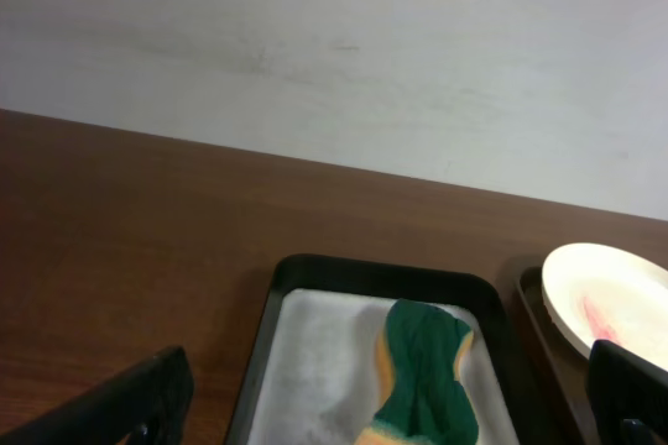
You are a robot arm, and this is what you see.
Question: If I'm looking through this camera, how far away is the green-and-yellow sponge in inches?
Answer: 9.6 inches.

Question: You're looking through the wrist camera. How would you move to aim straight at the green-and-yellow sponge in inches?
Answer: Right by 0.8 inches, down by 5.5 inches.

